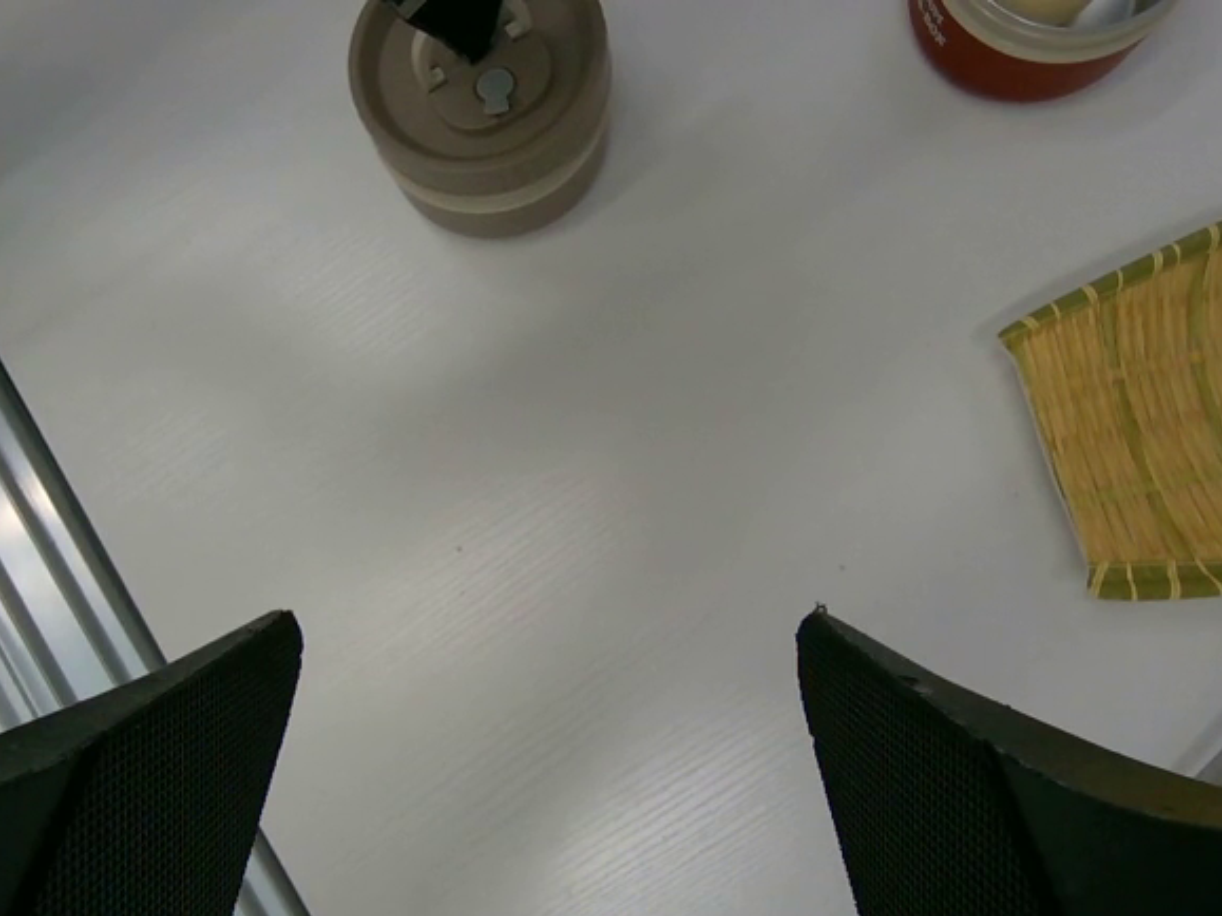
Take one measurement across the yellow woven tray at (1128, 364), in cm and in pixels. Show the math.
Real size ≈ 14.4 cm
Edges: (1119, 271), (1119, 598)
Size in the image = 598 - 271 = 327 px
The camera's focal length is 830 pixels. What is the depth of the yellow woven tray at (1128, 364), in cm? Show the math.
Distance = focal length · real size / size in the image = 830 · 14.4 / 327 = 36.6 cm
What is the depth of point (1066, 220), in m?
0.398
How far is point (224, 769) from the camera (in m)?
0.116
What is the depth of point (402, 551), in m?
0.410
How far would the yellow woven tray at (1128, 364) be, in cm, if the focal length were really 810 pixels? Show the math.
Distance = focal length · real size / size in the image = 810 · 14.4 / 327 = 35.7 cm
